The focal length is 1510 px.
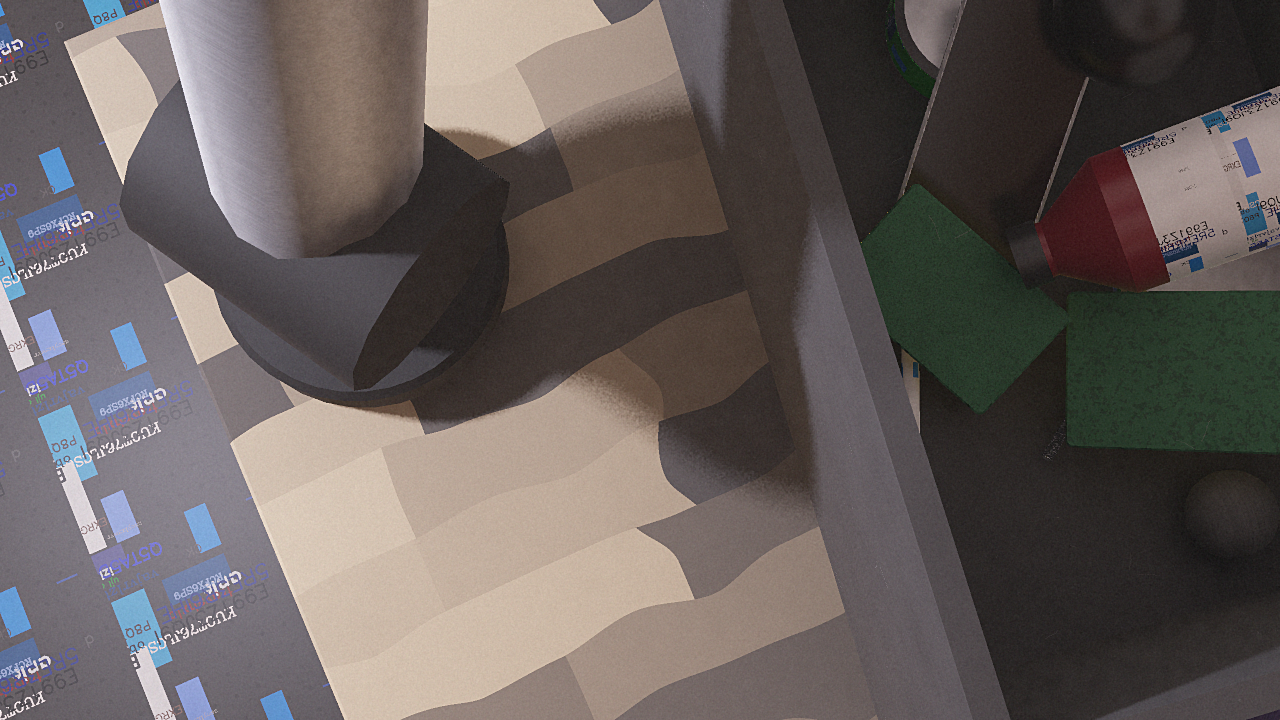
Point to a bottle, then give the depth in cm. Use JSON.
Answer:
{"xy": [1164, 204], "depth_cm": 64.5}

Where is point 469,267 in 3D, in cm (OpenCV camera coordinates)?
(-7.6, -4.1, 67.1)

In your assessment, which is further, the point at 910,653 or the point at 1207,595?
the point at 1207,595

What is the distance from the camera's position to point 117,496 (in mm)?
1454

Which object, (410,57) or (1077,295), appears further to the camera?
(1077,295)

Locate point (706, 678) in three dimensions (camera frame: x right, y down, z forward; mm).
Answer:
(32, 155, 735)

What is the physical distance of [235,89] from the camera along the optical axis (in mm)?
464

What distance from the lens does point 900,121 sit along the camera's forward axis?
2.541 feet

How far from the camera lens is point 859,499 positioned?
24.22 inches

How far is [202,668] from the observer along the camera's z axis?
1432 millimetres

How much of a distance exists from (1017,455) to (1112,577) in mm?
75

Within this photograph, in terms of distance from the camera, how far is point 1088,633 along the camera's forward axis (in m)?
0.74

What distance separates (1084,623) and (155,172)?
47.9cm

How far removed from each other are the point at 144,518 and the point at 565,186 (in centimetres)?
84.7

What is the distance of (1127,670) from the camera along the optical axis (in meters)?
0.62

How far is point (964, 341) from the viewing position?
71.6 cm

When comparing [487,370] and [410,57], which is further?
[487,370]

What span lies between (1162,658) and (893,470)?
0.18m
